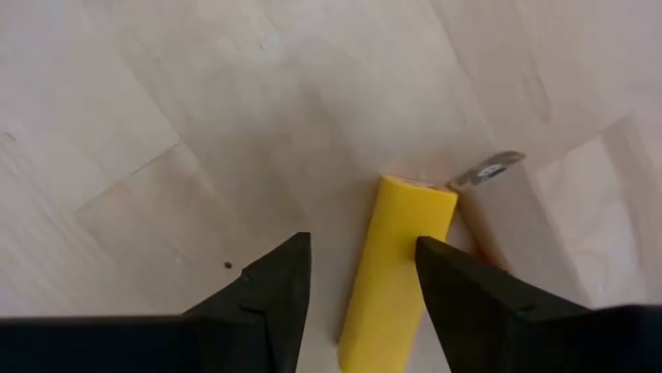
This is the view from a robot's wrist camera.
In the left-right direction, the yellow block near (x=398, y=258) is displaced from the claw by 1.2 centimetres to the right.
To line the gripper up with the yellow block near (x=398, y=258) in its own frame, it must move 0.6 centimetres down.
